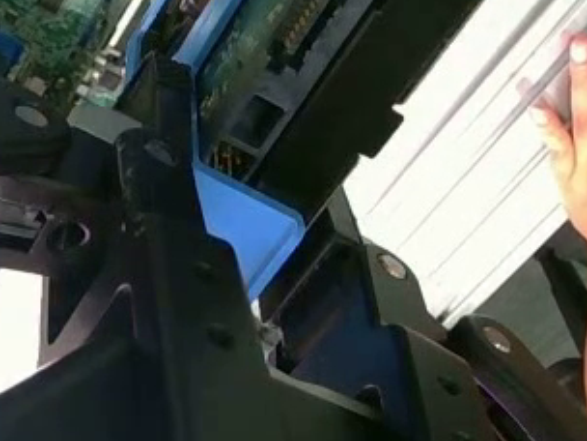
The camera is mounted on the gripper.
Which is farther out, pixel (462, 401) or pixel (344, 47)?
pixel (344, 47)
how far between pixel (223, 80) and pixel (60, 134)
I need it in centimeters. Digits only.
4.3
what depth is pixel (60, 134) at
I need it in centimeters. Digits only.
10.9
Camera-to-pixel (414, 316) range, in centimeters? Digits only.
12.4
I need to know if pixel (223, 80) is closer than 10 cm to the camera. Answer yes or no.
No
